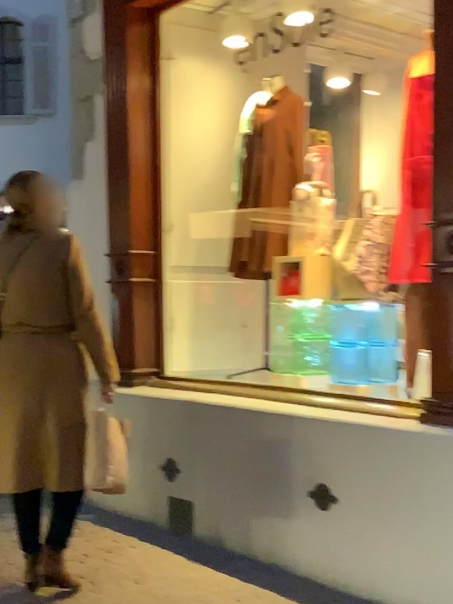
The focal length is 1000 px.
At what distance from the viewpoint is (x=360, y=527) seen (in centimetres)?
382

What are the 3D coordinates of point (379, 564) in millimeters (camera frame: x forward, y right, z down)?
(3746, 575, 991)

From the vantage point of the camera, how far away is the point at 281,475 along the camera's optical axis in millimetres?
4195

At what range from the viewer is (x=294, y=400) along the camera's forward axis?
167 inches

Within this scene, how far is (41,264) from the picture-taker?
3863 mm

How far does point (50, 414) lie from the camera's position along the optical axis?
3870 mm

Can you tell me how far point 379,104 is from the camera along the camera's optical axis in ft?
15.2

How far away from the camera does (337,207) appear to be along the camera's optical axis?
4.95 m

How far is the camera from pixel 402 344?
15.0 feet

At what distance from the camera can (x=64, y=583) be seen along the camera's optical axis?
3.88 meters
